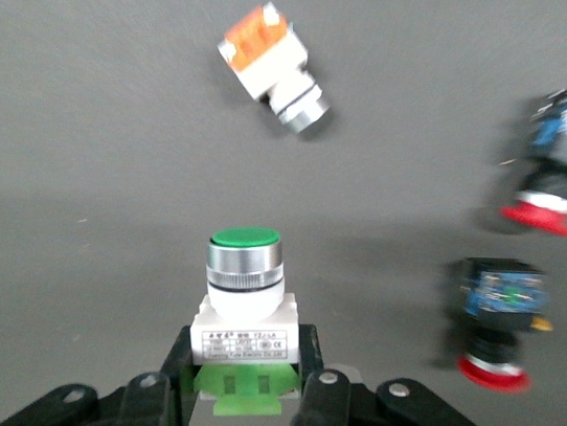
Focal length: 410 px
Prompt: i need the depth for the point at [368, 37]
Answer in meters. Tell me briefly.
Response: Roughly 0.233 m from the viewpoint.

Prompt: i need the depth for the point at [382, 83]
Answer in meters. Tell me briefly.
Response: Roughly 0.239 m from the viewpoint.

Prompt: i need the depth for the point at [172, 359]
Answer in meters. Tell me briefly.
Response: Roughly 0.132 m from the viewpoint.

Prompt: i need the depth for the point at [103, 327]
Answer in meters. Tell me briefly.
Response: Roughly 0.279 m from the viewpoint.

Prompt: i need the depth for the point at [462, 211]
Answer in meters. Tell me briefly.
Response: Roughly 0.255 m from the viewpoint.

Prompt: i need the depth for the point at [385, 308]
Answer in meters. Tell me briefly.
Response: Roughly 0.271 m from the viewpoint.

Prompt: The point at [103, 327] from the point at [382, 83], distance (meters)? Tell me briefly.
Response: Roughly 0.244 m.

